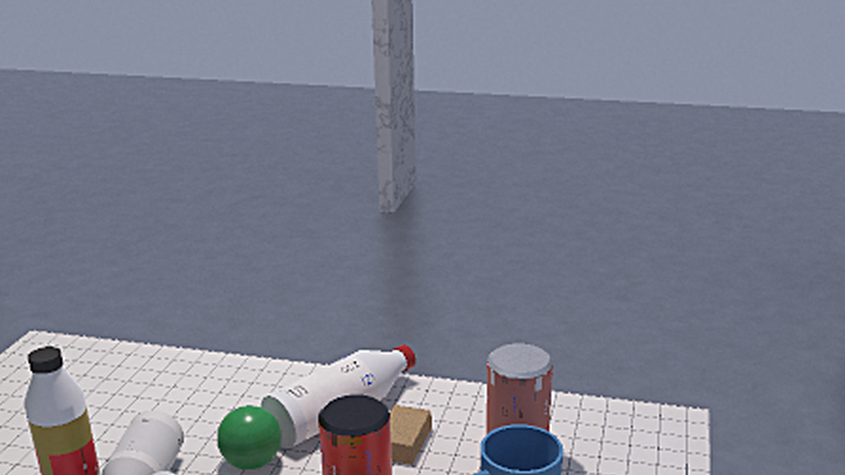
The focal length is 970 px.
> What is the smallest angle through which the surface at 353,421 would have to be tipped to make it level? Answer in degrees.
2
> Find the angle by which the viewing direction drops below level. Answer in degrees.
23
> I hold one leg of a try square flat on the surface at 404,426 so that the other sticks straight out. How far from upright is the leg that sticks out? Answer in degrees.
0
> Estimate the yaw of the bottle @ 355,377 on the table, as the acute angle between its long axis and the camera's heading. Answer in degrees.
45
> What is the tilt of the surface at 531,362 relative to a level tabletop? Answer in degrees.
2
